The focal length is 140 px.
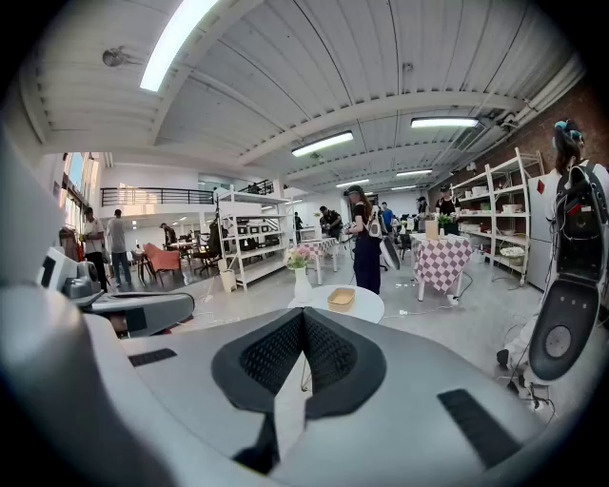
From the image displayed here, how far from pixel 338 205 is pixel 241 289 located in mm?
4178

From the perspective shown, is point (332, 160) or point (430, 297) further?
point (332, 160)

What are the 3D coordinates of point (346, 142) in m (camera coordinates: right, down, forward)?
(0.957, -2.338, 2.903)

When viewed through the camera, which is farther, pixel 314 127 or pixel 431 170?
pixel 431 170

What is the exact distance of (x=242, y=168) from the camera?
3314 mm

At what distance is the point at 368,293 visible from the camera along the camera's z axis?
75.5 cm

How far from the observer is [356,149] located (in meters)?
3.287

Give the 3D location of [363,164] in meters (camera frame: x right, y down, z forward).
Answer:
(1.874, -2.520, 4.128)

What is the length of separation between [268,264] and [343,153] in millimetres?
3544

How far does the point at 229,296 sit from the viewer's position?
229.2cm

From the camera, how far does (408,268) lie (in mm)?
2604

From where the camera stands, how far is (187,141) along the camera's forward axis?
6.297 feet

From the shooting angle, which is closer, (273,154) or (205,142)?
(205,142)

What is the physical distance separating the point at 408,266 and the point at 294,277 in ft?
8.238

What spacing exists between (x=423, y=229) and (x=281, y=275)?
12.956ft

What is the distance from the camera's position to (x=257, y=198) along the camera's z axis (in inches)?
122.53

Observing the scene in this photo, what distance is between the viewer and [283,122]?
2.072 m

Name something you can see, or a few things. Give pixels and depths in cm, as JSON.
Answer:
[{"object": "container", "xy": [341, 299], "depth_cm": 72.2}]
